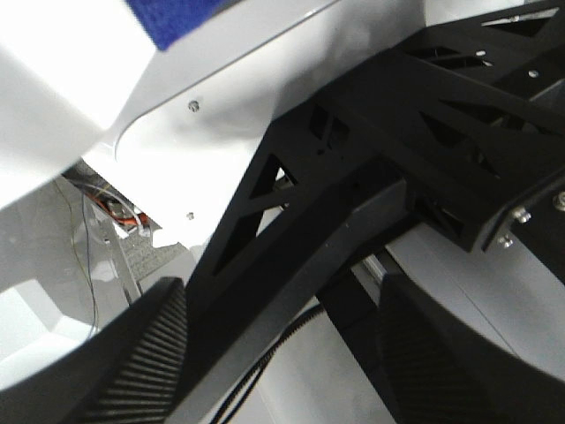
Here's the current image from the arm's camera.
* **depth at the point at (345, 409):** 15.7 in
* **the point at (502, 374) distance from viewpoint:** 2.8 in
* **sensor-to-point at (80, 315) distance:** 26.1 in
